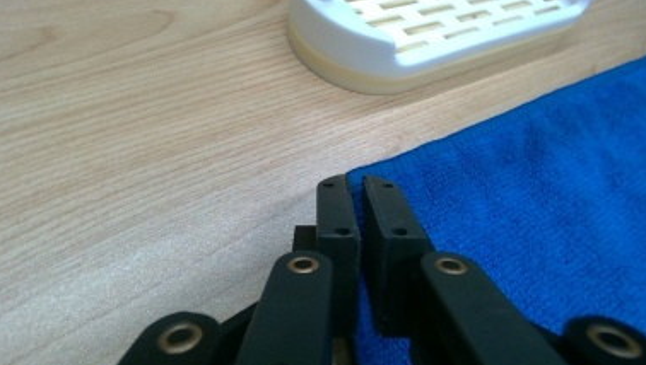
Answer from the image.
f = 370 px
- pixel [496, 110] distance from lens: 16 cm
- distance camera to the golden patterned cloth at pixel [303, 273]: no golden patterned cloth in view
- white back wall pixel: no white back wall in view
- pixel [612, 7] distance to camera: 24 cm
